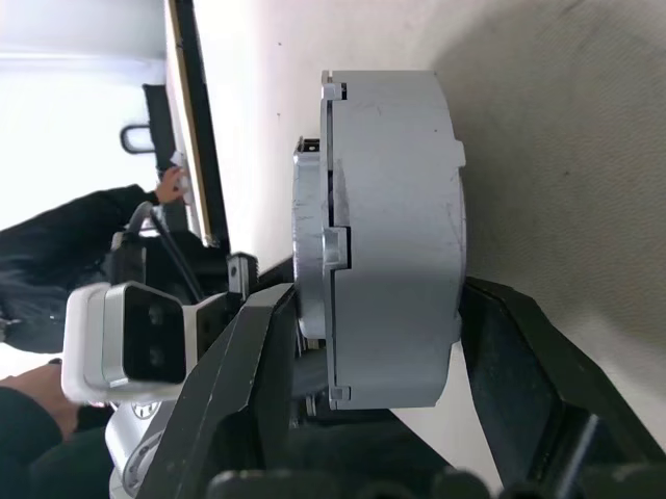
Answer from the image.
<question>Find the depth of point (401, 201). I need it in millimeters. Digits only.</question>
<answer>82</answer>
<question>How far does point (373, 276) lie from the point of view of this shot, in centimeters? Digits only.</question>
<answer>8.3</answer>
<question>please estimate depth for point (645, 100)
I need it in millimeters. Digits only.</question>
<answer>75</answer>
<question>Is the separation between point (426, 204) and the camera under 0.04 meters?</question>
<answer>No.</answer>
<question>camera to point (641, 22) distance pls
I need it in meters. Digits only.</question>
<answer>0.074</answer>
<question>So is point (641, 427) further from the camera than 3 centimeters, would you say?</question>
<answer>Yes.</answer>
